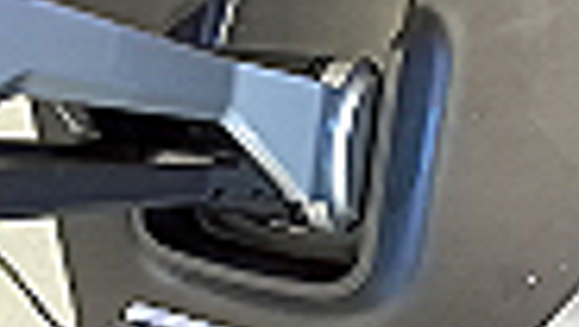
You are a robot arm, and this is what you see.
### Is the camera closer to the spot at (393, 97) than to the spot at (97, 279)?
Yes

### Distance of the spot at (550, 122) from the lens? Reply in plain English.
The estimated depth of the spot at (550, 122) from the camera is 14.5 inches.

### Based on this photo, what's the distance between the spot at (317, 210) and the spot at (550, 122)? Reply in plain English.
The Euclidean distance from the spot at (317, 210) to the spot at (550, 122) measures 6.6 inches.

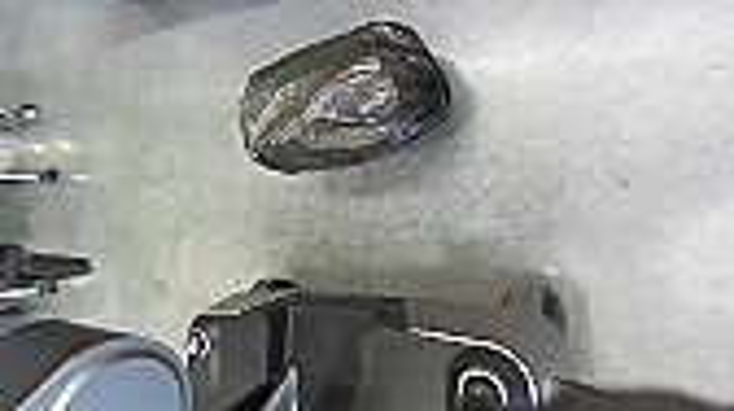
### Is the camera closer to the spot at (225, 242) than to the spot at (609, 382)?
No

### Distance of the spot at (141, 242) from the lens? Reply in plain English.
The estimated depth of the spot at (141, 242) from the camera is 54.2 inches.

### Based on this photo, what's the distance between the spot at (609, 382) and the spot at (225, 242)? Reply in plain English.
The Euclidean distance from the spot at (609, 382) to the spot at (225, 242) measures 37.5 inches.

